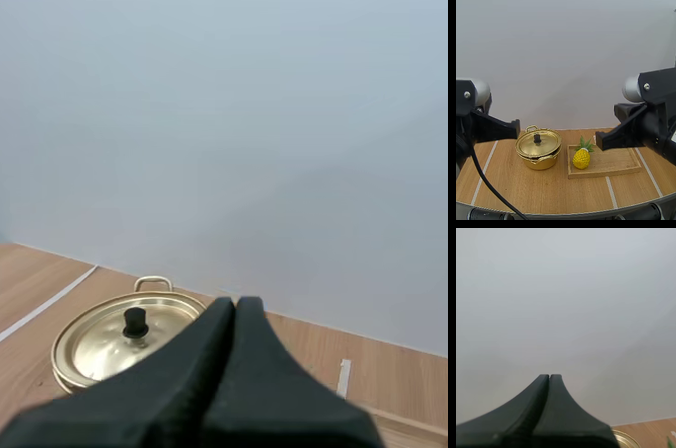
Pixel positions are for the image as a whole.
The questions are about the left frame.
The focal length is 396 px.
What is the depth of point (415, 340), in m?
0.576
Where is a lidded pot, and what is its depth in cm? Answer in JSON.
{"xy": [128, 336], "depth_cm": 42.6}
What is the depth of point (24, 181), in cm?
66.5
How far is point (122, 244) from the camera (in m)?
0.661
